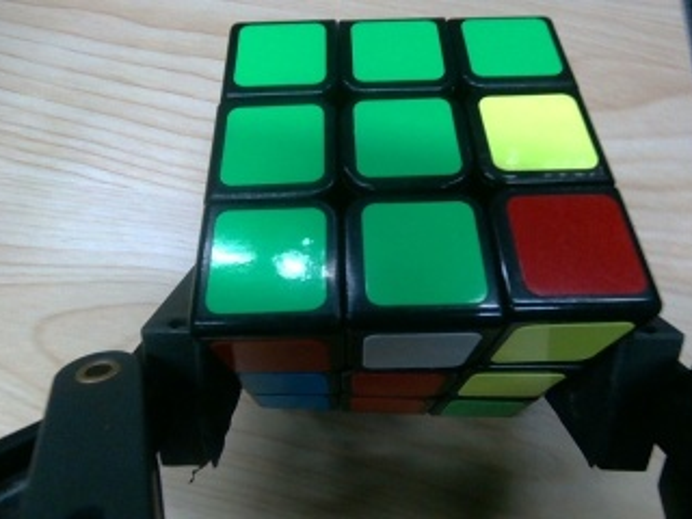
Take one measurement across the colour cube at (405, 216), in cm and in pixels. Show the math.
Physical size ≈ 5.1 cm
Opposite edges: (204, 216), (626, 216)
Apparent size = 626 − 204 = 422 px
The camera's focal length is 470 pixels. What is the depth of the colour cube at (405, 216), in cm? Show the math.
Depth = focal length × physical size / apparent size = 470 × 5.1 / 422 = 5.7 cm
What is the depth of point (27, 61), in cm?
15.8
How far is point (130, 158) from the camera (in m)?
0.139
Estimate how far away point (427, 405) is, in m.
0.084
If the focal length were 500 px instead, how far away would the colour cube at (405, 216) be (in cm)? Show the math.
Depth = focal length × physical size / apparent size = 500 × 5.1 / 422 = 6.0 cm
